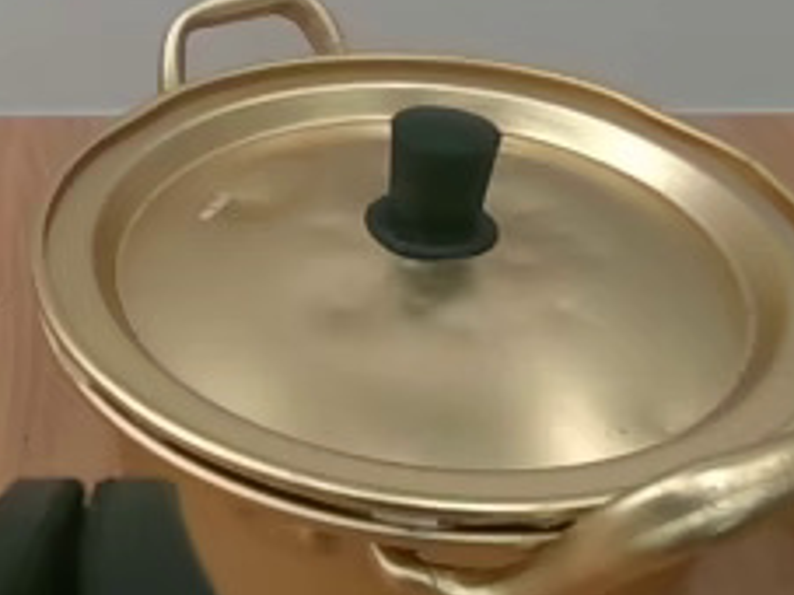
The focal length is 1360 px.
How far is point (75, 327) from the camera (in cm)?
26.2
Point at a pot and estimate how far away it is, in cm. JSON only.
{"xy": [466, 341], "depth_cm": 25.7}
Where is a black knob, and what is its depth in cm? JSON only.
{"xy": [435, 218], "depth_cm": 27.7}
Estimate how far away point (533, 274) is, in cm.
27.4
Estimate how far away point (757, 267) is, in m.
0.287
